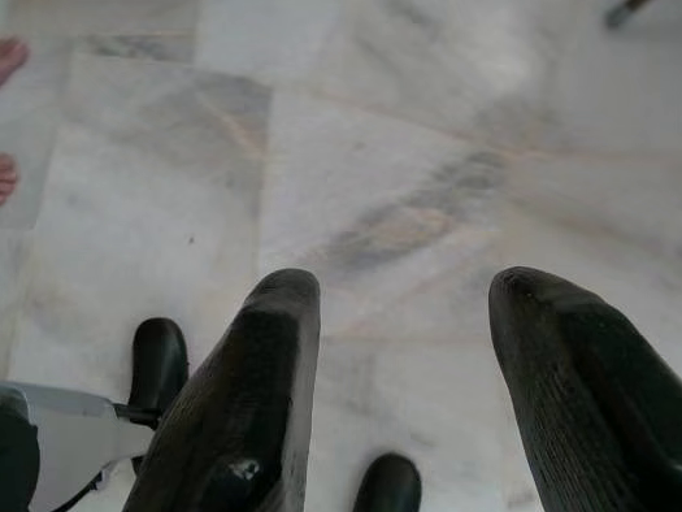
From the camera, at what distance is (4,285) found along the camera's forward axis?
0.702m

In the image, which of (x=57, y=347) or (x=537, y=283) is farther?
(x=57, y=347)

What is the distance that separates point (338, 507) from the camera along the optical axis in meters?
0.615

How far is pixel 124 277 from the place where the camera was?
69.4 cm

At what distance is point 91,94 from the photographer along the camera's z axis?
2.509ft

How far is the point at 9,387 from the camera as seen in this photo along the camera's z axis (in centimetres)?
35.0

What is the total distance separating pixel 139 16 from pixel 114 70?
0.102 m

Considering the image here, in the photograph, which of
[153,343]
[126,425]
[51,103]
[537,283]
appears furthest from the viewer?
[51,103]

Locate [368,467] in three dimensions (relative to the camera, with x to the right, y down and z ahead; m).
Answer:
(0.031, 0.245, 0.619)

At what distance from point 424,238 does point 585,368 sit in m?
0.614

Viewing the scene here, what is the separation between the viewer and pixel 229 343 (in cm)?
6.7

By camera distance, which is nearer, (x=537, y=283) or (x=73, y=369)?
(x=537, y=283)

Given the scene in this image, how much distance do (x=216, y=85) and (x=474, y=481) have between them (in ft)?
2.016

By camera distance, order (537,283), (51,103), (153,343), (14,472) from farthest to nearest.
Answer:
(51,103) → (153,343) → (14,472) → (537,283)

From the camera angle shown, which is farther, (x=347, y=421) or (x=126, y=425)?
(x=347, y=421)

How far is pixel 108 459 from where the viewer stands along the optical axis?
450mm

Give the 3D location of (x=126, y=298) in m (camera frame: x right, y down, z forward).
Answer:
(-0.283, 0.055, 0.688)

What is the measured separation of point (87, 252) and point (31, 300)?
9.6 centimetres

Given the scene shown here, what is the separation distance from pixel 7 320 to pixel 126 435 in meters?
0.339

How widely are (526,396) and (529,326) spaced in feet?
0.039

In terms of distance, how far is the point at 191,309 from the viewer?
679mm

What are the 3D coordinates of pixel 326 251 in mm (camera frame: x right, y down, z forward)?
(-19, -6, 679)

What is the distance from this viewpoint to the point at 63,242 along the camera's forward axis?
0.709 m
